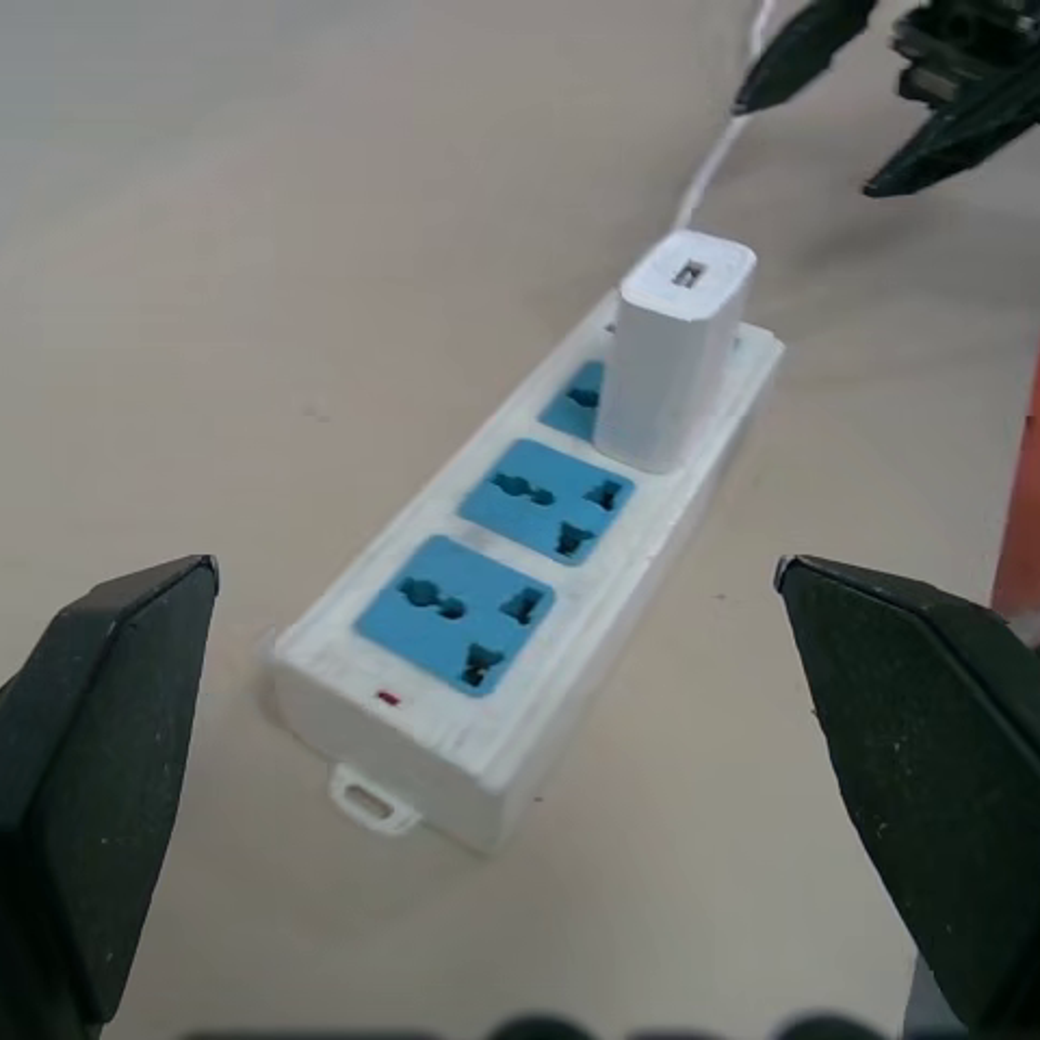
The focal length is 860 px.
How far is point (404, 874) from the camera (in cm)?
18.6
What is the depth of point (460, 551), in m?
0.20
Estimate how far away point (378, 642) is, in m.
0.18
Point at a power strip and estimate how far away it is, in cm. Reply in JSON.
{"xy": [536, 596], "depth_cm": 19.0}
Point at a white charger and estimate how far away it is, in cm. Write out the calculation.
Position in the image: (679, 349)
Edges: (629, 464), (702, 235)
Apparent size = √((702 − 629)² + (464 − 235)²) = 240 px
Physical size ≈ 5.7 cm
Depth = focal length × physical size ÷ apparent size = 860 × 5.7 ÷ 240 = 20.4 cm
